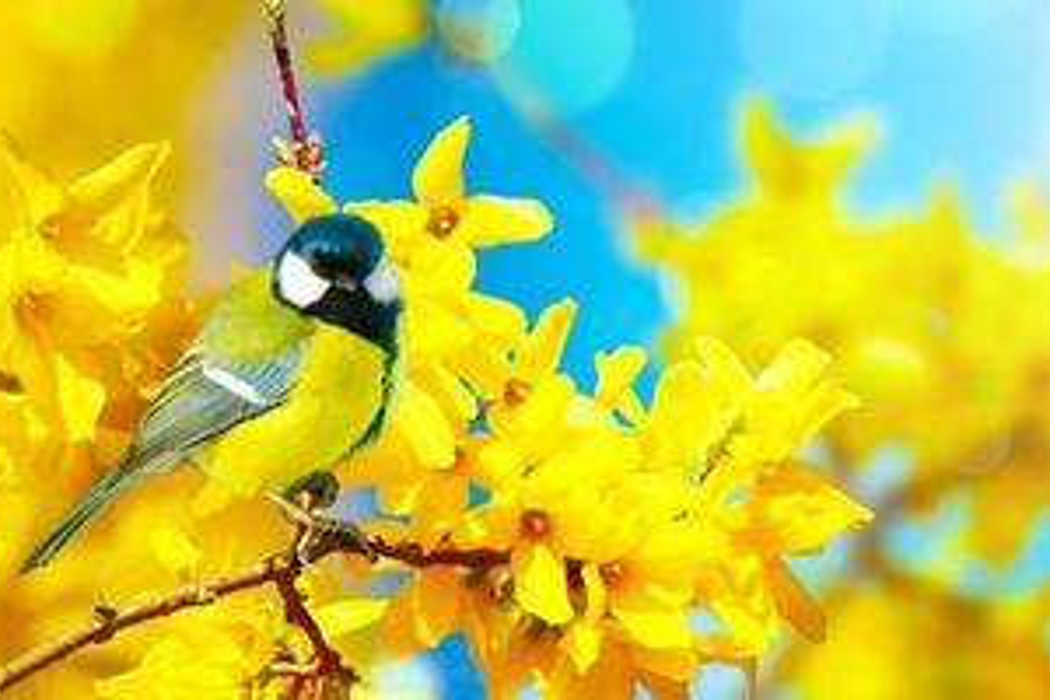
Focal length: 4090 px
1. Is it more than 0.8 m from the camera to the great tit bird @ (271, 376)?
yes
